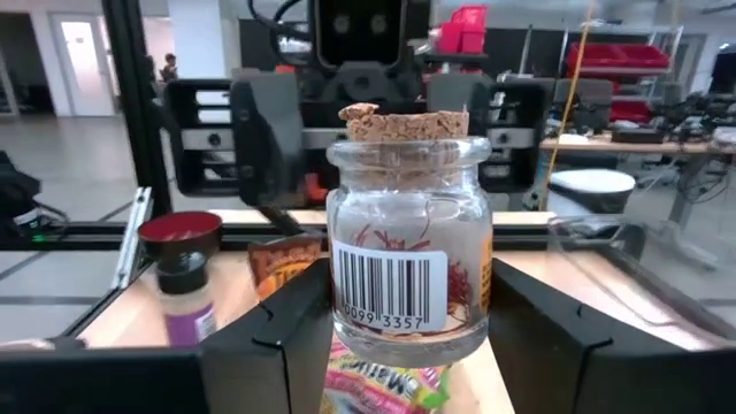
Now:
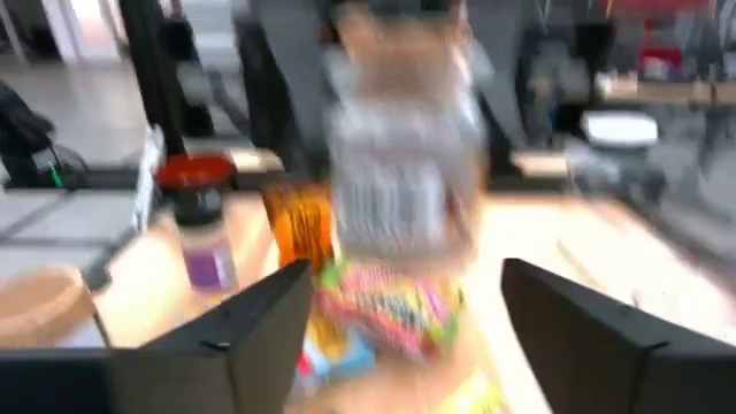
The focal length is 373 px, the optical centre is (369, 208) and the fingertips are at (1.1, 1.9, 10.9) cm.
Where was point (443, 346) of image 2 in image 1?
[431, 409]
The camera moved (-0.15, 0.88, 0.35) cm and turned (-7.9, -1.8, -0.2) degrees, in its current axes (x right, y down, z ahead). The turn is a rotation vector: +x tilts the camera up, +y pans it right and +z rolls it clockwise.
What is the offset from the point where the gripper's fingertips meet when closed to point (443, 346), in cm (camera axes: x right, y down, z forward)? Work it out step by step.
Same point in image 1: (431, 409)
Lens distortion: small
With the camera's turn undone = (431, 409) rotated by (7.9, 1.8, 0.2) degrees = (438, 348)
Parallax in x = 438 - 443 = -5 px, too small to triangulate
Depth by eye ≈ 31.3 cm
Right of the camera = (x - centre x) · depth / focal length = (443 - 369) · 31.3 / 373 = 6.2 cm
Down from the camera = (y - centre y) · depth / focal length = (346 - 208) · 31.3 / 373 = 11.6 cm
From the fingertips = (right, down, depth) - fingertips = (6.2, 11.6, 31.3) - (1.1, 1.9, 10.9) = (5.1, 9.7, 20.4) cm
Would closing now pinch that exact spot? no
